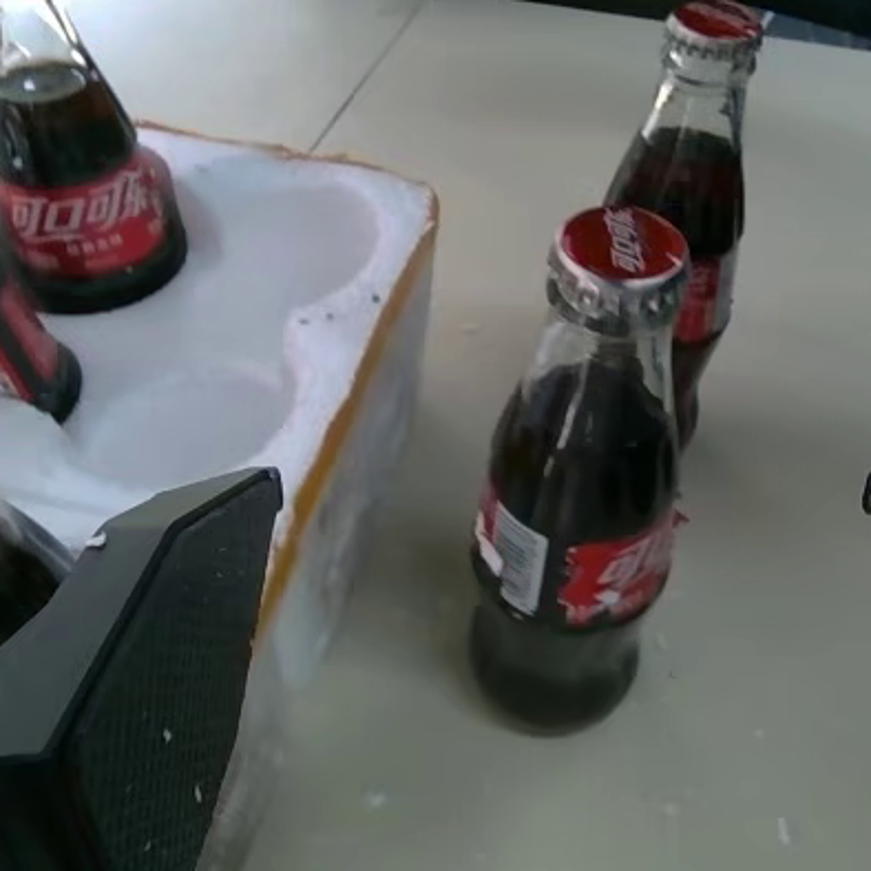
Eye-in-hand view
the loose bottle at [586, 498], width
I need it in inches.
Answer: Maybe 1.9 in.
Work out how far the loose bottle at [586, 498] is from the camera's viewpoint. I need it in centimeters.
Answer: Looks like 20.9 cm.
